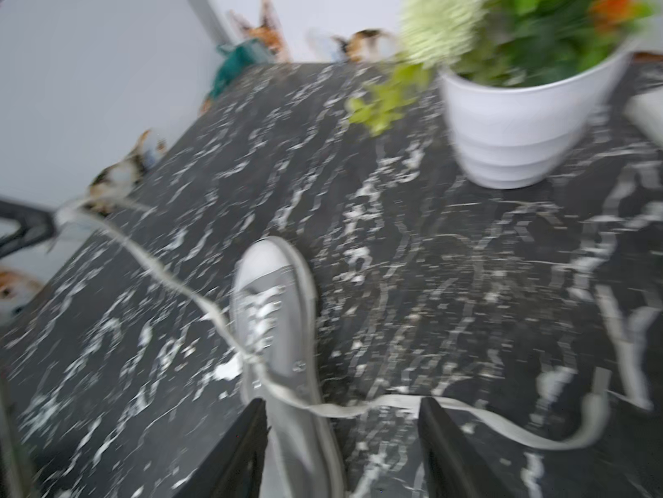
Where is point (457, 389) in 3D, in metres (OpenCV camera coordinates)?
(0.100, 0.103, 0.214)

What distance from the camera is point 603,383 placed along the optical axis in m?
0.18

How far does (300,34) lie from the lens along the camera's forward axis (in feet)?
1.91

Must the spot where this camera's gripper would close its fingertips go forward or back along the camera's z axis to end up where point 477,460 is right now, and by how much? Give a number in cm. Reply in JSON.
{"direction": "back", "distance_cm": 3.2}

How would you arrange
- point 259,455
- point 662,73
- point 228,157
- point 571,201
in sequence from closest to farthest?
point 259,455, point 571,201, point 662,73, point 228,157

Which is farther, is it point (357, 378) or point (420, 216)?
point (420, 216)

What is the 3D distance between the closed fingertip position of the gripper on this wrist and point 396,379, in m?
0.16

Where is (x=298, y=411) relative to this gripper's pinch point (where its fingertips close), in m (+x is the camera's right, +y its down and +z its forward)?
(-0.035, 0.069, 0.129)

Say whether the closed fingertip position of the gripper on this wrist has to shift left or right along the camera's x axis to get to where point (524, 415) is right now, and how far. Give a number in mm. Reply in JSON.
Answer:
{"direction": "right", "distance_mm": 129}

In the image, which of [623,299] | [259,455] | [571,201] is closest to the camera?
[259,455]

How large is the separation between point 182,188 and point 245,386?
0.40 meters

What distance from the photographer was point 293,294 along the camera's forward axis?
277 millimetres

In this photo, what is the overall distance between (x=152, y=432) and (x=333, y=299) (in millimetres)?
231

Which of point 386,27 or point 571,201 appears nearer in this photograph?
point 571,201

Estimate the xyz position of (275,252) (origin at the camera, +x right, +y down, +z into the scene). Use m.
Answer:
(-0.062, 0.003, 0.312)

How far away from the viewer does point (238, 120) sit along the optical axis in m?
0.56

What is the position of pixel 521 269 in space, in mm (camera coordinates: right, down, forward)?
(168, 17, 237)

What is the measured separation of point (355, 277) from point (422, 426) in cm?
21.6

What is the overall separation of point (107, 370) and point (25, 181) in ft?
1.33

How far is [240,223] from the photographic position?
0.41m

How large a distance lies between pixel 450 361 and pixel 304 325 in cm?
13.3

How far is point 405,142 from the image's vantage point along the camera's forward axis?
364mm

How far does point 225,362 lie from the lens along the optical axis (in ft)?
1.01

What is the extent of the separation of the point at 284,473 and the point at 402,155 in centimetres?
33.1

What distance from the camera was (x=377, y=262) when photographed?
296 mm

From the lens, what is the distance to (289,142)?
1.519ft

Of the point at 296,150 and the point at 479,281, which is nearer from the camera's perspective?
the point at 479,281
